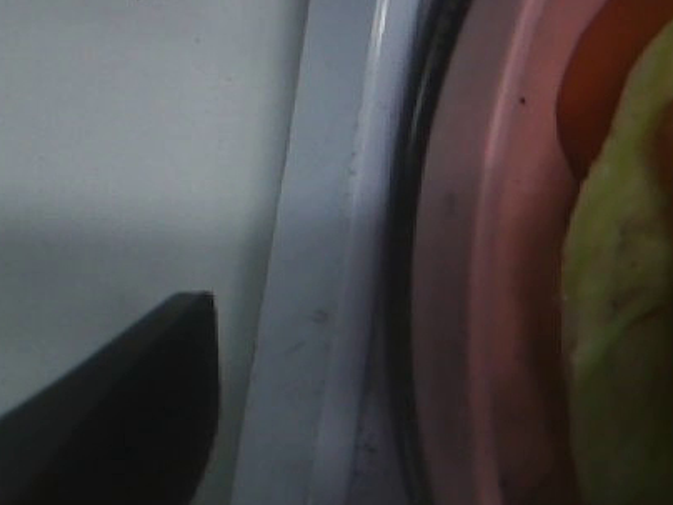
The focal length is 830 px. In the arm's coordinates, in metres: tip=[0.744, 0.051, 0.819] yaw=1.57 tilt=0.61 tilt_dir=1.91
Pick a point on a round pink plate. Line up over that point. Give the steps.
Round pink plate: pixel (492, 269)
Spot straight below the gripper: (459, 350)
Error right in the image ≈ -0.001 m
Error up in the image ≈ 0.015 m
Image right, in the arm's axes = (cos(yaw), sin(yaw)) = (cos(1.57), sin(1.57)) = (0.001, 1.000)
Image up, in the arm's axes = (-sin(yaw), cos(yaw)) = (-1.000, 0.001)
Move = error right * image right + error up * image up = -0.001 * (0.001, 1.000) + 0.015 * (-1.000, 0.001) = (-0.015, -0.001) m
Target = tip + move = (0.744, 0.051) + (-0.015, -0.001) = (0.729, 0.050) m
Distance to move = sqrt((-0.015)^2 + (-0.001)^2) = 0.015 m
Lined up already (within 0.02 m)? 0.015 < 0.02, so yes
